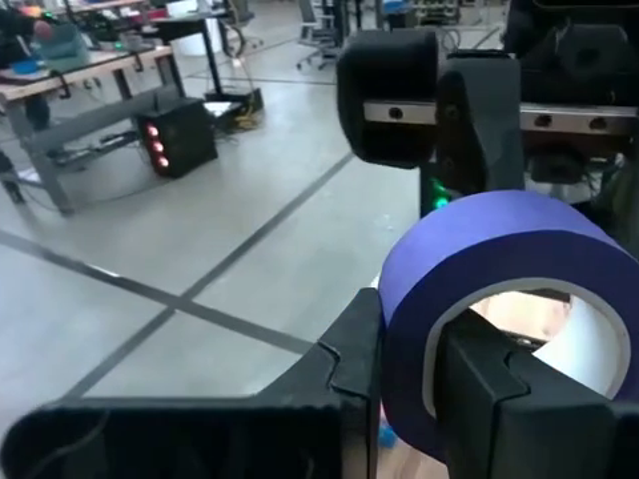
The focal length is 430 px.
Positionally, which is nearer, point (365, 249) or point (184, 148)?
point (365, 249)

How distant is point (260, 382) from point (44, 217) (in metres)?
2.36

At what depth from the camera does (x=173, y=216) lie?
10.023ft

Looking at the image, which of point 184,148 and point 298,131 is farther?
point 298,131

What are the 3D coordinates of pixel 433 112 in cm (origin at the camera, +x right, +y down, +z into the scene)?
(4.8, -5.3, 17.7)

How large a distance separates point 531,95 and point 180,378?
185.3 centimetres

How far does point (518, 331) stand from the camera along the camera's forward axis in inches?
23.89

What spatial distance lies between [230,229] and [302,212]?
0.47 m

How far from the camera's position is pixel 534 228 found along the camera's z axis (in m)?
0.07

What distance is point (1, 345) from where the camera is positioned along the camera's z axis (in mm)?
2113

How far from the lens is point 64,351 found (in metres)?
2.02

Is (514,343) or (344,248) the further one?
(344,248)

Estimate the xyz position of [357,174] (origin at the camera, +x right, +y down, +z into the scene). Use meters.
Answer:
(0.295, -0.492, 3.280)

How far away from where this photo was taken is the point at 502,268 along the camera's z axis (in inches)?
2.77

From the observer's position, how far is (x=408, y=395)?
0.08 m

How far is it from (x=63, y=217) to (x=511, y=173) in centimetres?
356.1

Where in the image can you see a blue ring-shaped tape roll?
[519,300]

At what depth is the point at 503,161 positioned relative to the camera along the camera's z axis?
0.14 meters
